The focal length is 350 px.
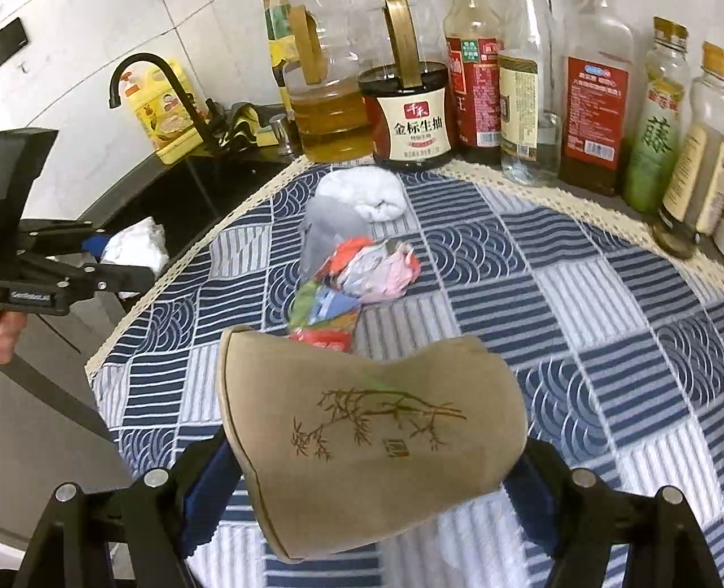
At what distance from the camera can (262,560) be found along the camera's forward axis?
15.6cm

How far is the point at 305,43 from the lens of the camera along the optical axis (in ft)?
1.01

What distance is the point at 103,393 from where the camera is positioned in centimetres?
27.0

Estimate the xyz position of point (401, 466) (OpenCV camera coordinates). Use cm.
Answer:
(1.0, 4.2, 7.7)

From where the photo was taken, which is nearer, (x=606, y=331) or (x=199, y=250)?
(x=606, y=331)

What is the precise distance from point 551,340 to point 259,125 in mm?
577

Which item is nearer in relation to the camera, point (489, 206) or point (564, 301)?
point (564, 301)

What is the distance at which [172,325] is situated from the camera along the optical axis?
0.30m

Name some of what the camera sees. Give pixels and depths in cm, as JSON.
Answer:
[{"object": "squashed brown paper cup", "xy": [366, 442], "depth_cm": 7.8}]

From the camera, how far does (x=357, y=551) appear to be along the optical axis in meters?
0.15

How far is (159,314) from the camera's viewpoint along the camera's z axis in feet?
1.05

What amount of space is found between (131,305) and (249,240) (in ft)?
0.56

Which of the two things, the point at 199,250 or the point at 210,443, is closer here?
the point at 210,443

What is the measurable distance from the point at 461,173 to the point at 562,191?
0.11 meters

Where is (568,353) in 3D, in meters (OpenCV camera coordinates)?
(0.137, 0.037, 0.199)

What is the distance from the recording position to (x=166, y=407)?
0.24 metres

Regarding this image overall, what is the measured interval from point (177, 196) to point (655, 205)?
2.821 feet

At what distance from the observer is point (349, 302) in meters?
0.25
